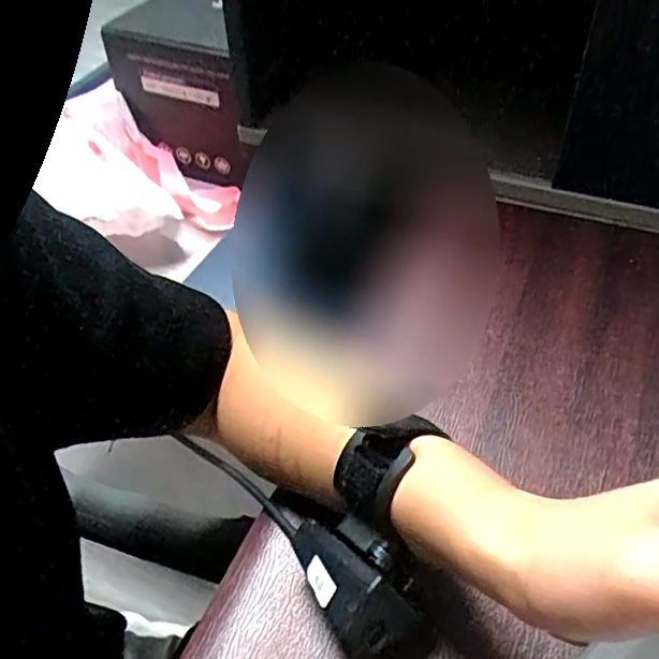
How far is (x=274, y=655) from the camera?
31.3cm

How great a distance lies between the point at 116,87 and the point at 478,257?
47.3 centimetres

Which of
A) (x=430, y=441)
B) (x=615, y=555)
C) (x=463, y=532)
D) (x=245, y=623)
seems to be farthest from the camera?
(x=245, y=623)

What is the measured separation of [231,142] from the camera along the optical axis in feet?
2.477

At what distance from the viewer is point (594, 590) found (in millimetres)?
190

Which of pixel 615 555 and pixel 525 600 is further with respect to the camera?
pixel 525 600

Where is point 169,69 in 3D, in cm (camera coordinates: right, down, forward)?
(-18.2, -29.5, 74.3)

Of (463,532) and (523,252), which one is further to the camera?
(523,252)

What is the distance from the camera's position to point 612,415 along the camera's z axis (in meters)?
0.405

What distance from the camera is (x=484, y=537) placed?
234 mm

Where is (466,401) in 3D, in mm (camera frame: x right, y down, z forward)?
(88, 46, 420)

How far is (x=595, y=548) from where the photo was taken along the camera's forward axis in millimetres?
193

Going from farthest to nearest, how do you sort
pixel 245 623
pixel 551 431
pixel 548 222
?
pixel 548 222
pixel 551 431
pixel 245 623

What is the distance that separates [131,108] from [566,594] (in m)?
0.749

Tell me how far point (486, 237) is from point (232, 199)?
0.299 metres

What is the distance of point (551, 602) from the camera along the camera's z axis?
0.204 meters

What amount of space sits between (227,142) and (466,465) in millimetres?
586

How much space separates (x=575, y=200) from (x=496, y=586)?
38.8 cm

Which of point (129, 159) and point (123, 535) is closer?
point (123, 535)

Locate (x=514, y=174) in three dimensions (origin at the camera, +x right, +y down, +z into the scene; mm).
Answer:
(150, -126, 532)

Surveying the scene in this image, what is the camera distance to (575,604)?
0.195m

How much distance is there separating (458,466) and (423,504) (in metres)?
0.022

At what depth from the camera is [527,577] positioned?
0.213 m
